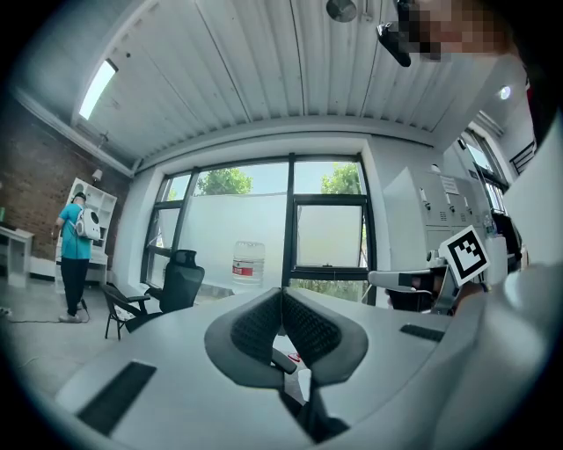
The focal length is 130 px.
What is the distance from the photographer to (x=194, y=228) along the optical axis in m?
1.921

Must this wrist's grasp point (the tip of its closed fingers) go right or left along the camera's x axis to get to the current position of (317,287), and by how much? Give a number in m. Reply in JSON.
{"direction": "right", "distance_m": 0.409}

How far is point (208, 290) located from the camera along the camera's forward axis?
5.440ft

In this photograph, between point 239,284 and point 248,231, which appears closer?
point 239,284

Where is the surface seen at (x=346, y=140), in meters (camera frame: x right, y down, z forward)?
(0.861, -1.120, 1.505)

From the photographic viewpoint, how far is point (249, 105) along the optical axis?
141.1 cm

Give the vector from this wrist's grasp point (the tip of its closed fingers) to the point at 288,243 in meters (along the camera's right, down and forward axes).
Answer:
(0.074, 0.160, 1.352)

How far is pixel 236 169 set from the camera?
207.5 cm

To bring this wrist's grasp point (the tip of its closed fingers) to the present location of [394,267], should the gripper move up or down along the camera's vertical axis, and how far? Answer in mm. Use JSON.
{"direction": "down", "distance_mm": 339}

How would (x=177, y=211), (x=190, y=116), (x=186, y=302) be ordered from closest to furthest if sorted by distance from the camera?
1. (x=186, y=302)
2. (x=190, y=116)
3. (x=177, y=211)

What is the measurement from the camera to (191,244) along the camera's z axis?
1.871 metres

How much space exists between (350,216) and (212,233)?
1935 mm

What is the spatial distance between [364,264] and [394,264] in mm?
479

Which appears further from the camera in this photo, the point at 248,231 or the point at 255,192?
the point at 255,192

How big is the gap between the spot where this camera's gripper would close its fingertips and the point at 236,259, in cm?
94.6

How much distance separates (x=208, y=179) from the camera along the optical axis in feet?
7.047

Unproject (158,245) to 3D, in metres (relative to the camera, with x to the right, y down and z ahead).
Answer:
(-2.452, 0.438, 2.087)

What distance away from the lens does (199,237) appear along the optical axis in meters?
1.868

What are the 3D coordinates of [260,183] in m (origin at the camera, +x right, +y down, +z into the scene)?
(-0.308, -0.604, 1.915)

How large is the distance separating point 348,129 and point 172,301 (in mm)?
2956

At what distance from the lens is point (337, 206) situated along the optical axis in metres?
1.644

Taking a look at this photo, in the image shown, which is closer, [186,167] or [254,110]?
[254,110]

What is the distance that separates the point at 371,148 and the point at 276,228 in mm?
1595

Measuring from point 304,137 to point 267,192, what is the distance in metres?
0.908

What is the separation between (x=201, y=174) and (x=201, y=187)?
0.304 m

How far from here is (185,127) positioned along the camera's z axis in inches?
63.36

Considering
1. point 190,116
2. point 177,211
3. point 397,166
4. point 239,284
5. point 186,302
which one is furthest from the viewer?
point 177,211
